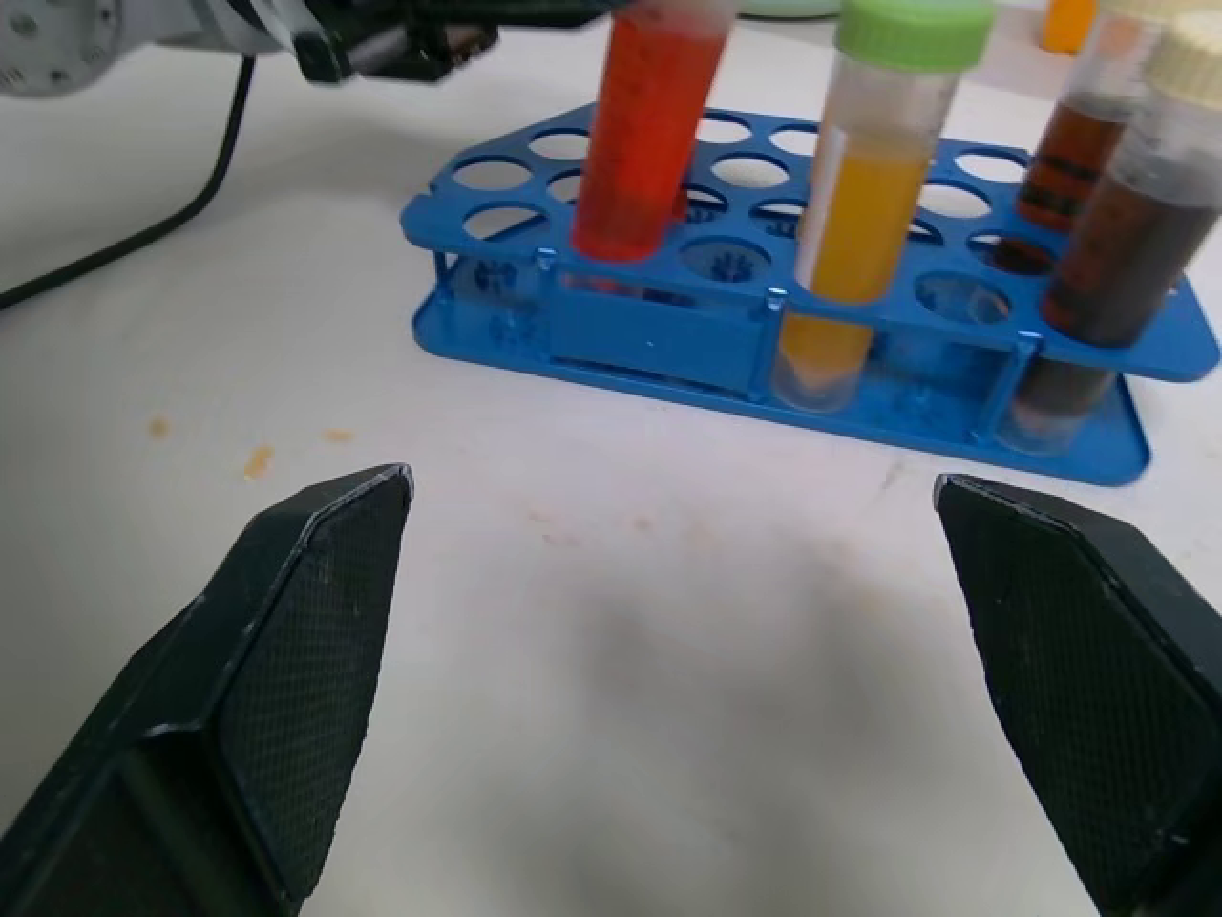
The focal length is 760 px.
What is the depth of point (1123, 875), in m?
0.064
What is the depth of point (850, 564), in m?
0.208
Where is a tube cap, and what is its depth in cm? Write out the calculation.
Pixel: (923, 37)
Edge pixels: (837, 36), (988, 36)
Size in pixels = 988 − 837 = 151 px
Actual size ≈ 3.2 cm
Depth = focal length × actual size ÷ size in pixels = 760 × 3.2 ÷ 151 = 16.1 cm
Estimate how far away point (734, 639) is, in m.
0.190
